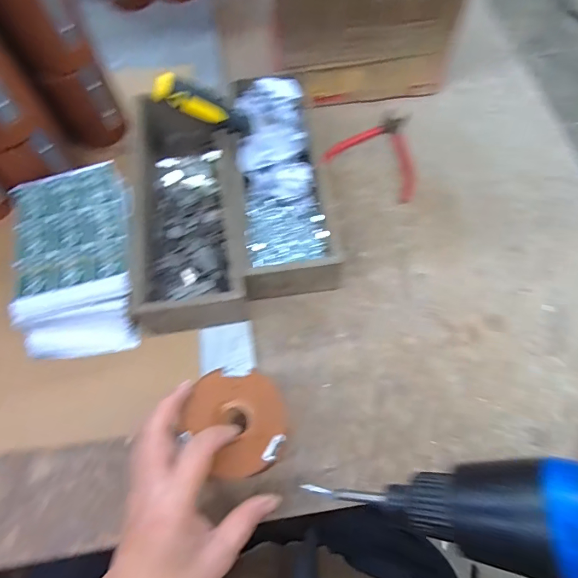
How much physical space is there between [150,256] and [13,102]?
0.621 ft

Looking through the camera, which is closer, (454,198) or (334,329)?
(334,329)

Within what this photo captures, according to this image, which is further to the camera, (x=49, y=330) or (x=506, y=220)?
(x=506, y=220)

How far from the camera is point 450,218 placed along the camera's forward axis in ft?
1.54

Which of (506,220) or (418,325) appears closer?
(418,325)

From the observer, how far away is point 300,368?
0.40 meters

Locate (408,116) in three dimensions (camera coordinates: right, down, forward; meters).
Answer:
(0.167, -0.242, 0.551)

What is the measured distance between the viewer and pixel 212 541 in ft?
0.82

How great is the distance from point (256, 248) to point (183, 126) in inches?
9.56

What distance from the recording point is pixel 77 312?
37.2 centimetres

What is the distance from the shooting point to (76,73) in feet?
1.43

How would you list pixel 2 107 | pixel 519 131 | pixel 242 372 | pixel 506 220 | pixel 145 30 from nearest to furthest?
pixel 242 372 → pixel 2 107 → pixel 506 220 → pixel 519 131 → pixel 145 30

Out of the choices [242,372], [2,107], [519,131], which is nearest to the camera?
[242,372]

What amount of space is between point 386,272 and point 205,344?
0.21 meters

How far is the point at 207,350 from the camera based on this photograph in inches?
15.42

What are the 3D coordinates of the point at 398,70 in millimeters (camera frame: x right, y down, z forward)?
(143, -286, 514)

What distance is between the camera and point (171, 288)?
38.8 centimetres

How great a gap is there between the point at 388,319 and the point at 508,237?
180mm

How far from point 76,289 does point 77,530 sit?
0.695 ft

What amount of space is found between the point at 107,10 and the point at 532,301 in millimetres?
752

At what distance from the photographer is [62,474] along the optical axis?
365 mm

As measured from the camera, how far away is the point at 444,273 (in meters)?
0.44

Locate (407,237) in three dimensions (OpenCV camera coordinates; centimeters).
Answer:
(13.8, -6.0, 45.7)
